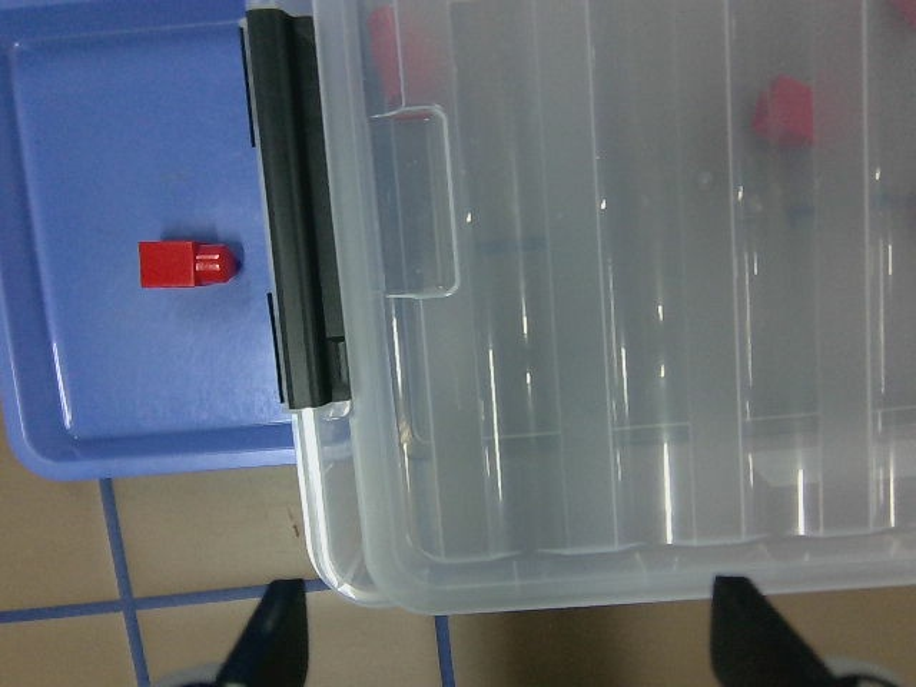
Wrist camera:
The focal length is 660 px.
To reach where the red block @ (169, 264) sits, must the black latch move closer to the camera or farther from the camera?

farther

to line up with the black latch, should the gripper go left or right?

left

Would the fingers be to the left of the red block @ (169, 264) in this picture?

no

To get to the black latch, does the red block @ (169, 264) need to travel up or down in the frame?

up

